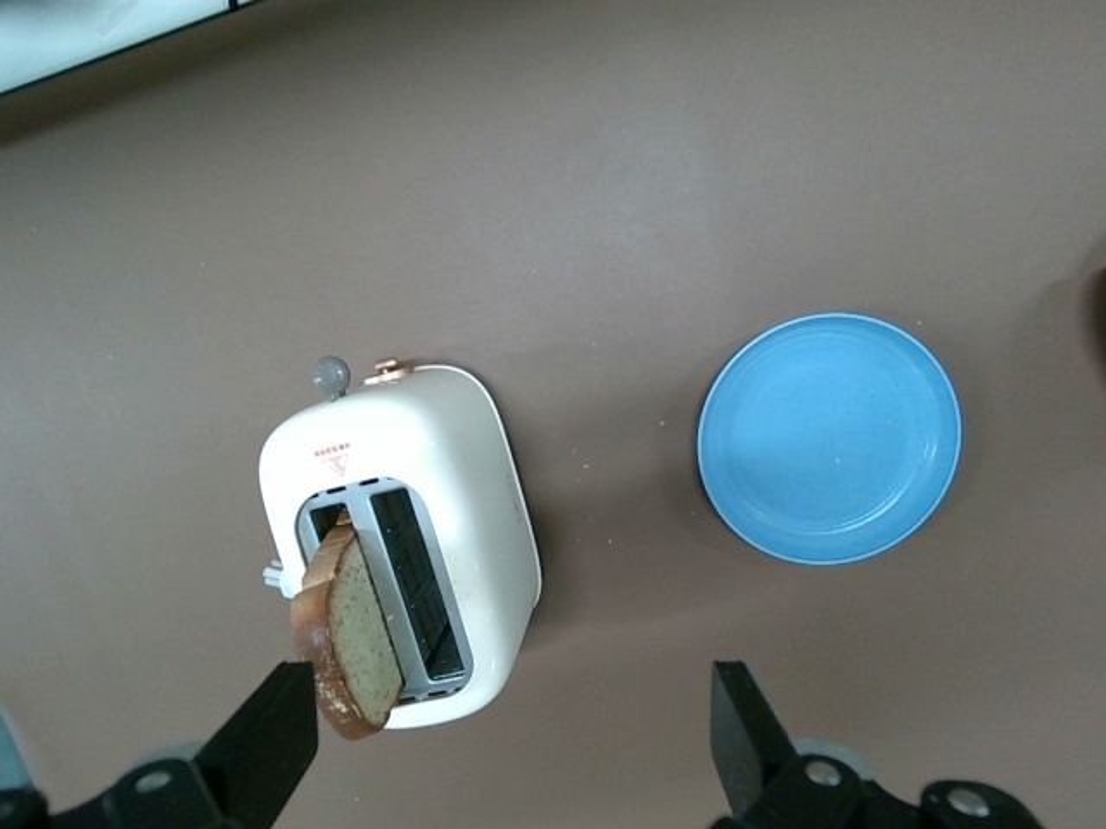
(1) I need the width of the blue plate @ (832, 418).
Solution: around 19.9 cm
